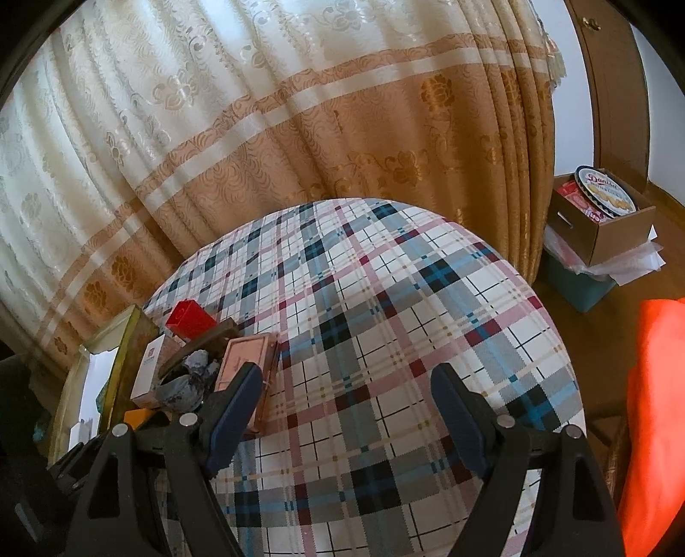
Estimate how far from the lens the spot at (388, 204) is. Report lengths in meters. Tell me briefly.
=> The camera is separated from the spot at (388, 204) by 0.263 meters.
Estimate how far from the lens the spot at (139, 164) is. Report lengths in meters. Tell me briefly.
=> The camera is separated from the spot at (139, 164) by 0.322 meters.
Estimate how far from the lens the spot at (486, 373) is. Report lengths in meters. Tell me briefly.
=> The camera is separated from the spot at (486, 373) by 0.116 meters.
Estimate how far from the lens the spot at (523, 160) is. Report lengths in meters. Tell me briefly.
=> The camera is separated from the spot at (523, 160) by 0.423 meters.
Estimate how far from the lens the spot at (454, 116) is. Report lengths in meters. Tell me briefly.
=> The camera is separated from the spot at (454, 116) by 0.432 meters.
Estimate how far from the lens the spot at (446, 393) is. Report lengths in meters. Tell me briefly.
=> The camera is separated from the spot at (446, 393) by 0.091 meters.
